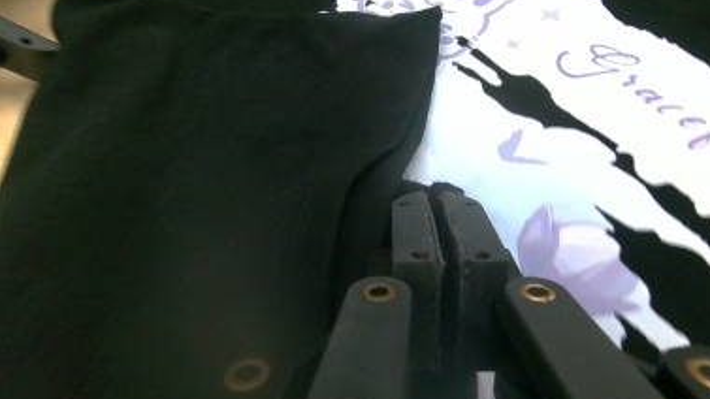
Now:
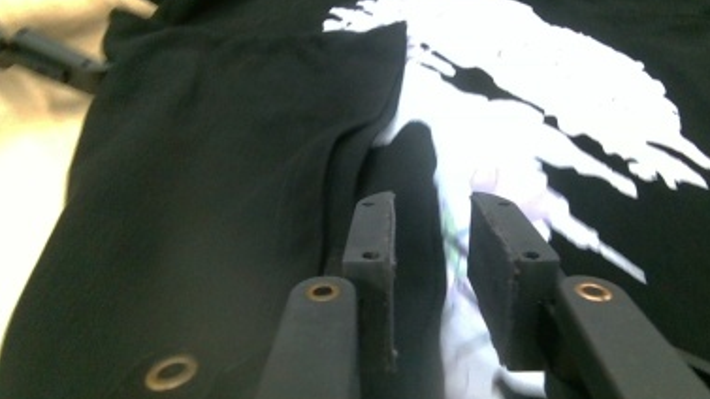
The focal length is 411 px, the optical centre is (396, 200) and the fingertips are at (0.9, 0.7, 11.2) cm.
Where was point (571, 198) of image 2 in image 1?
[653, 284]
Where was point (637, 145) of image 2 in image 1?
out of view
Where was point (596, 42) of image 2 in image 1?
[685, 53]
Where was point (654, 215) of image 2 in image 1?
out of view
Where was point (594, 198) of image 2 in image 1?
[684, 284]
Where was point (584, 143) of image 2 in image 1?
[670, 198]
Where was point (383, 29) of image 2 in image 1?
[412, 14]
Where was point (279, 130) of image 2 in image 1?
[273, 149]
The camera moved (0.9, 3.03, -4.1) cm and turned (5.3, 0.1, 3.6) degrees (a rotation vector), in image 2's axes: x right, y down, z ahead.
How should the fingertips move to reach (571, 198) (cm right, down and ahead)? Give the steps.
In image 1: (653, 284)
Lens distortion: small
With the camera's turn undone = (653, 284) rotated by (-5.3, -0.1, -3.6) degrees = (664, 308)
Disparity in y = 308 - 198 = 110 px
Pixels from centre = 308 - 200 = 108 px
Depth = (focal length × move down - pixels from centre × move ahead) / disparity = (411 × 3.03 - 108 × (-4.1)) / 110 = (1245.33 - (-442.8)) / 110 = 1688.13 / 110 = 15.3 cm
Right of the camera = (x - centre x) × depth / focal length = (571 - 396) × 15.3 / 411 = 6.5 cm
Down from the camera = (y - centre y) × depth / focal length = (198 - 200) × 15.3 / 411 = -0.1 cm
Offset = (right, down, depth) - fingertips = (6.5, -0.1, 15.3) - (0.9, 0.7, 11.2) = (5.6, -0.8, 4.1) cm
Would the fingertips close on that exact spot? no
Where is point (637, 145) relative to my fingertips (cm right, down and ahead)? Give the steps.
In image 1: out of view, so can't triangulate
Estimated depth ≈ 16.9 cm
Right of the camera = (x - centre x) × depth / focal length = (637 - 396) × 16.9 / 411 = 9.9 cm
Down from the camera = (y - centre y) × depth / focal length = (145 - 200) × 16.9 / 411 = -2.3 cm
Offset = (right, down, depth) - fingertips = (9.9, -2.3, 16.9) - (0.9, 0.7, 11.2) = (9.0, -3.0, 5.7) cm
Would the fingertips close on that exact spot? no
